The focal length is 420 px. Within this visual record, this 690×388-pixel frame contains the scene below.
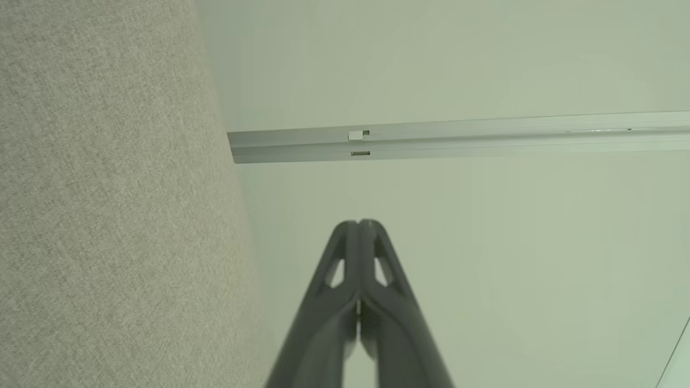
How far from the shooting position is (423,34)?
0.624 metres

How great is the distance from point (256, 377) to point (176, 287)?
7.92 inches

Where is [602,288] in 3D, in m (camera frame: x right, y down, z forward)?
(0.531, 0.196, 0.842)

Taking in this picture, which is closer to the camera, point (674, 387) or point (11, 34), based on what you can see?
point (11, 34)

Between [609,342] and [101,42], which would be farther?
[609,342]

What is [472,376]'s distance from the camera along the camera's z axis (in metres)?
1.010

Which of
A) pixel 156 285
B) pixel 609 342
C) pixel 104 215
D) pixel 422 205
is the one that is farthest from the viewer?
pixel 609 342

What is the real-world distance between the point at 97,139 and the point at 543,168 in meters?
0.698

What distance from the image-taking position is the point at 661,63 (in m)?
0.609

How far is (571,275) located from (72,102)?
892 mm

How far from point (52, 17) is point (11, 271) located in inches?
4.25

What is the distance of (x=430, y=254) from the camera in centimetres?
84.1

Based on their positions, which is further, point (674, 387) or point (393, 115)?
point (674, 387)

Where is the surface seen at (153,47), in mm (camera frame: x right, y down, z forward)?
(-118, -91, 263)

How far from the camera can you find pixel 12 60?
0.515 feet

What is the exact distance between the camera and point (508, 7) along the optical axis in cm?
59.0

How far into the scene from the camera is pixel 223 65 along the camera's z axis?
0.693 m

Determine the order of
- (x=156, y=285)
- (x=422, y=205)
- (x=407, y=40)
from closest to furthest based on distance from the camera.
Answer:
(x=156, y=285) → (x=407, y=40) → (x=422, y=205)

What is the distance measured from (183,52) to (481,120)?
1.668ft

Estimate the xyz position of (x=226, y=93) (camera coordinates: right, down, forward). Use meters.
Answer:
(-0.200, -0.169, 0.719)

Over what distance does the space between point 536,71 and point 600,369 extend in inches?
29.72

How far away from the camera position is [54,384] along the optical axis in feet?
0.549

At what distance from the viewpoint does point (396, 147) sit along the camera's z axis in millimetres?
734
